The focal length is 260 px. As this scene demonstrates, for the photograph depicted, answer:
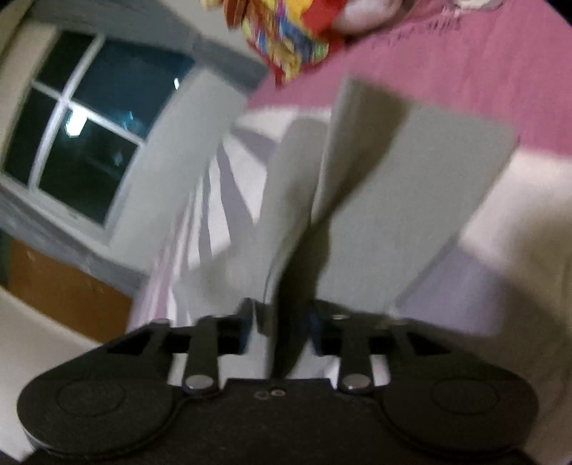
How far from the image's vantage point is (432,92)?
0.517 feet

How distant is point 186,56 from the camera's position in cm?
142.5

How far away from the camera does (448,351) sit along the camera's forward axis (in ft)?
0.214

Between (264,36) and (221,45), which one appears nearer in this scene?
(264,36)

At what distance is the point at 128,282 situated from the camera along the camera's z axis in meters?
1.837

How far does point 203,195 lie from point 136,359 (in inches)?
30.09

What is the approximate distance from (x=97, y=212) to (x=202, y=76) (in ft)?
4.225

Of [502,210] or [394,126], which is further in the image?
[394,126]

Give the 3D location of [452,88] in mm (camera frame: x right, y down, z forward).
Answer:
(133, -121, 141)

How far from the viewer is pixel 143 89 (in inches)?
57.23

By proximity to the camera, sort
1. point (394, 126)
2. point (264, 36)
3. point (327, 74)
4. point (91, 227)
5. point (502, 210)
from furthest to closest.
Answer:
point (91, 227) → point (264, 36) → point (327, 74) → point (394, 126) → point (502, 210)

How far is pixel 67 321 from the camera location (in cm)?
191.1

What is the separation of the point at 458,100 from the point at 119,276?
2183 millimetres

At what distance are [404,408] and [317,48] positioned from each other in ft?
1.718

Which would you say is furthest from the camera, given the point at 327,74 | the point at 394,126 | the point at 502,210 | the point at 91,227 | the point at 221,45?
the point at 91,227

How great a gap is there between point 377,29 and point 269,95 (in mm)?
495

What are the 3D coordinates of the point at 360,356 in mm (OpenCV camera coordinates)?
(24, 31, 69)

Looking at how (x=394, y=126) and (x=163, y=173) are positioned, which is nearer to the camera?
(x=394, y=126)

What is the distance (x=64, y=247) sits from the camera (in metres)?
1.552

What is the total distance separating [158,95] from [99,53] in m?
0.661

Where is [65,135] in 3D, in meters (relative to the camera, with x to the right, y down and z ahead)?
(-1.617, -0.855, 1.393)

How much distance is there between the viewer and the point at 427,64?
174 mm

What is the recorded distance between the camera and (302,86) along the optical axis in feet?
1.488
